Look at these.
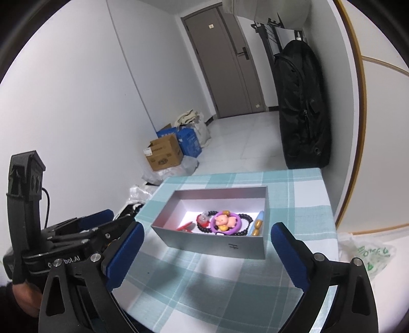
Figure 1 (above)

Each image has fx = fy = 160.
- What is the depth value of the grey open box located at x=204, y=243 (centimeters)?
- 21.4 centimetres
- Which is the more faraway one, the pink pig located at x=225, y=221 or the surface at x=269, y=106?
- The surface at x=269, y=106
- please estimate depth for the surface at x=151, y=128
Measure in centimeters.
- 137.6 centimetres
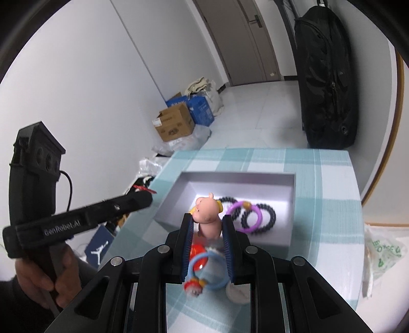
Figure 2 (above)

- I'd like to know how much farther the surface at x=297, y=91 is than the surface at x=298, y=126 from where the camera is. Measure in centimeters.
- 44.9 centimetres
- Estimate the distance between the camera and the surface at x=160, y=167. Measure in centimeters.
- 110.0 centimetres
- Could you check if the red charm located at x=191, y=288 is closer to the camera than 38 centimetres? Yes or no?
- Yes
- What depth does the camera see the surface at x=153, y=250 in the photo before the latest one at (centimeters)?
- 27.5 centimetres
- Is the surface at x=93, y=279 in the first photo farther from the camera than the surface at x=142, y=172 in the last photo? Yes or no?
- No
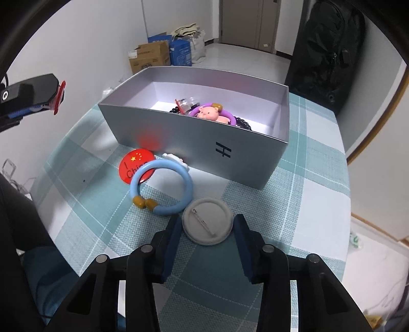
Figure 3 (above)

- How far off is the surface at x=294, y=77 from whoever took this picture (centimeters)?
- 34.6 centimetres
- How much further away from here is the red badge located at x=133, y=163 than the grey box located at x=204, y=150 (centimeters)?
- 2.6 centimetres
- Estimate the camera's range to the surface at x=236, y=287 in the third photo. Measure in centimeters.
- 9.8 centimetres
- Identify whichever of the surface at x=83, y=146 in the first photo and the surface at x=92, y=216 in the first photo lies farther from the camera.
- The surface at x=83, y=146 in the first photo
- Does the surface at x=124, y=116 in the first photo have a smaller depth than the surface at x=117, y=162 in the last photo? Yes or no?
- No
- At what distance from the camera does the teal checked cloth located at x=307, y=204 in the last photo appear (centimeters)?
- 13.0 centimetres
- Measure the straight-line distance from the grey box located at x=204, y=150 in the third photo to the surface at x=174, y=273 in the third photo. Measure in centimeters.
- 10.1 centimetres
